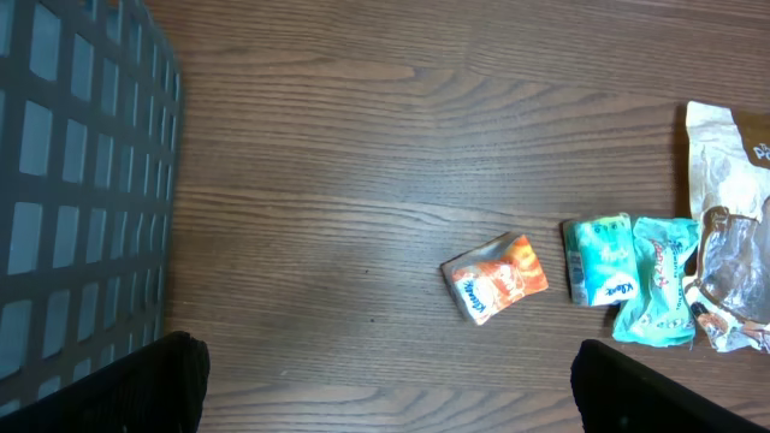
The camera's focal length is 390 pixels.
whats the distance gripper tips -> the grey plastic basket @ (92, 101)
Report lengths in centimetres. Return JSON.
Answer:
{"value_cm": 17.7}
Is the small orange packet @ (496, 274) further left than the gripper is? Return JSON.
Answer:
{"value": false}
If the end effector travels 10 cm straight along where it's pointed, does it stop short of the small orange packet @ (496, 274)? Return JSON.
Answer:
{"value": true}
